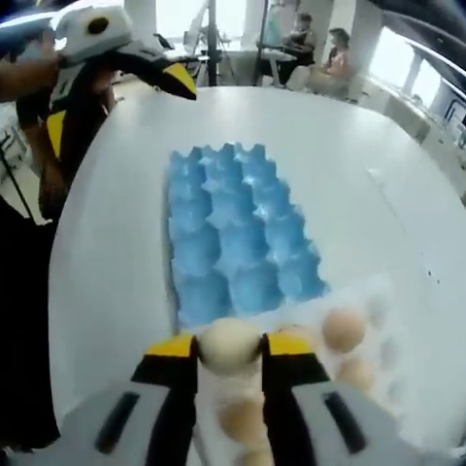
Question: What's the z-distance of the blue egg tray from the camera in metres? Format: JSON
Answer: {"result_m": 0.197}

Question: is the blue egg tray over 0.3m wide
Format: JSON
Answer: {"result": false}

